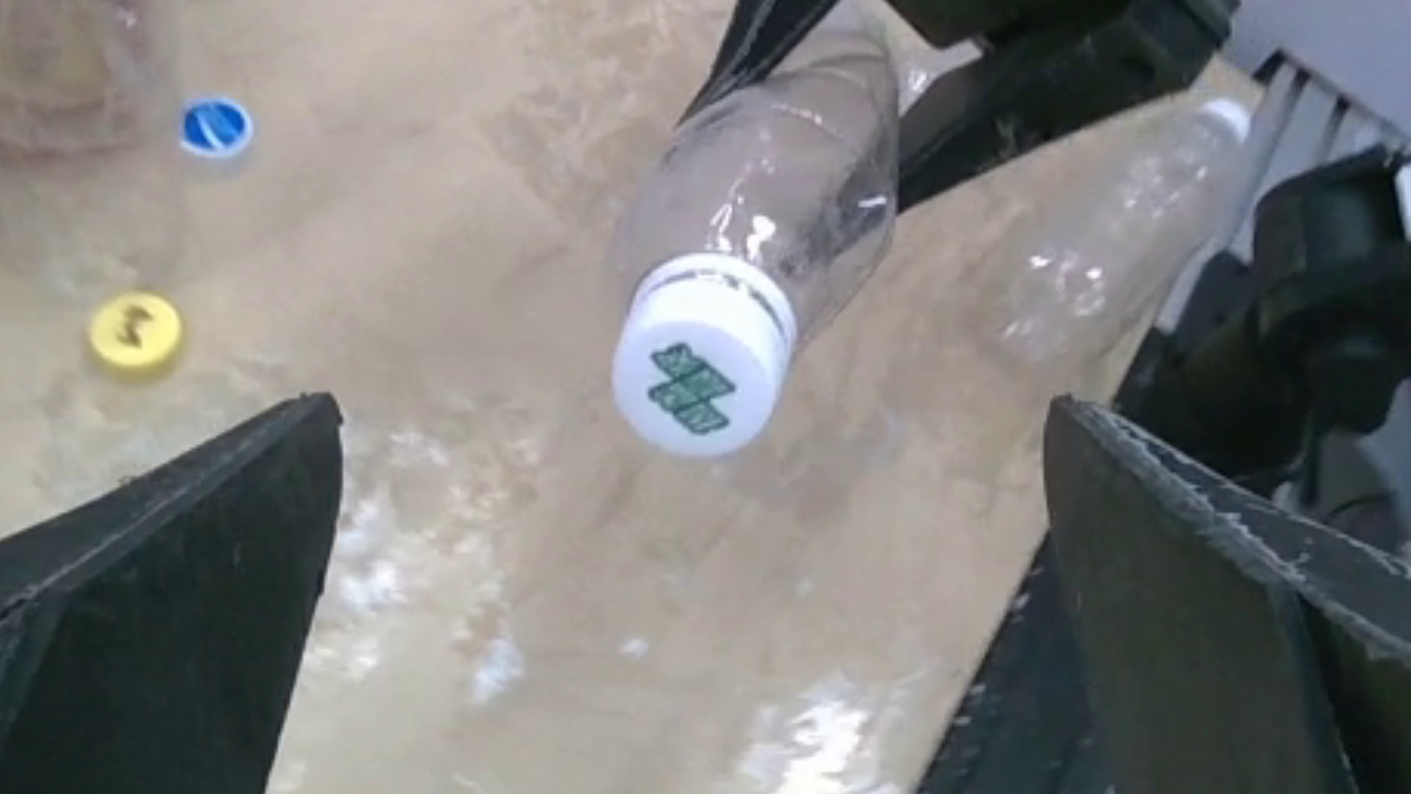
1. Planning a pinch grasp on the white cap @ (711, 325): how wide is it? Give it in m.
0.028 m
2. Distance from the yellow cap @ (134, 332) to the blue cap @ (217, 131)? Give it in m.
0.090 m
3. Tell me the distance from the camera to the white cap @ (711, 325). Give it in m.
0.203 m
